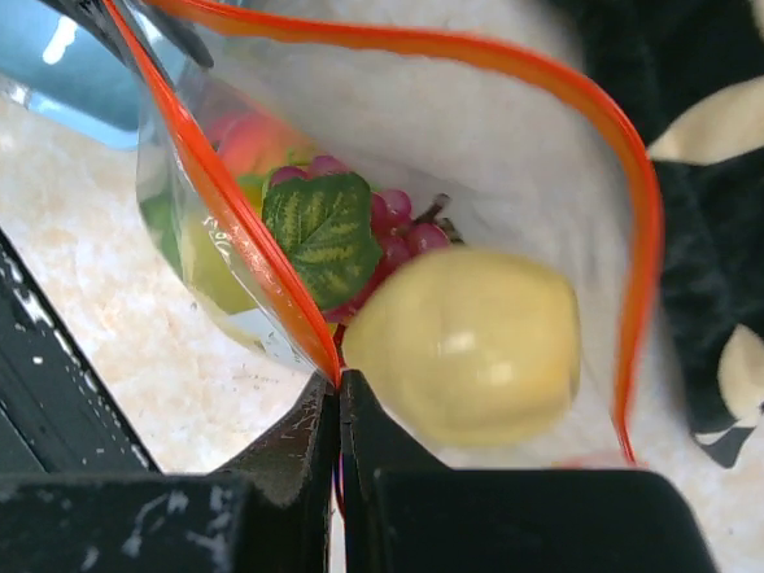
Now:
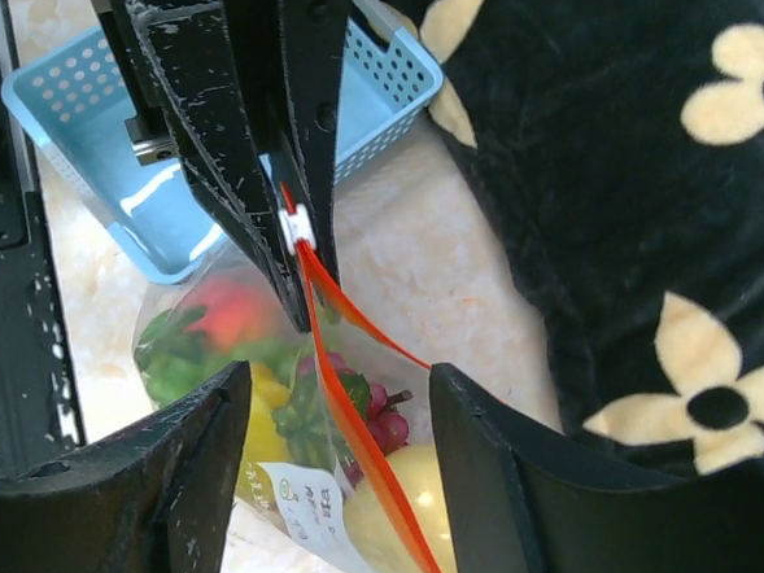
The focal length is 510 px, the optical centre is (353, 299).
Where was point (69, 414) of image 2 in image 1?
[30, 297]
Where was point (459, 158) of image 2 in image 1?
out of view
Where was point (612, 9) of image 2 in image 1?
out of view
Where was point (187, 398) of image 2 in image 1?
on the gripper
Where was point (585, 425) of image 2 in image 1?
[647, 155]
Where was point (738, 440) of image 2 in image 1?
out of view
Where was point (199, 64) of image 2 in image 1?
moved
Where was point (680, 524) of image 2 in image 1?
on the gripper
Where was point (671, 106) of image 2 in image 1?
out of view
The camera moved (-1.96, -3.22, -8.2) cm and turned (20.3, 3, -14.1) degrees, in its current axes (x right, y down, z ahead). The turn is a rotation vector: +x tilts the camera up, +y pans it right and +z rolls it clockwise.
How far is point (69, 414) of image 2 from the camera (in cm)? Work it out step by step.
Same point in image 1: (30, 297)
Lens distortion: small
With the camera's turn undone = (30, 297) rotated by (-20.3, -3, 14.1) degrees = (-33, 395)
Disparity in x = -33 - 69 = -102 px
Pixels from centre = -33 - 353 = -386 px
Depth = (focal length * move right - pixels from centre * move ahead) / disparity = (510 * (-1.96) - (-386) * (-8.2)) / (-102) = (-999.6 - 3165.2) / (-102) = -4164.8 / (-102) = 40.8 cm
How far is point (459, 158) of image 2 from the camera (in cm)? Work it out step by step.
Same point in image 1: out of view, so can't triangulate
Estimated depth: about 48.7 cm
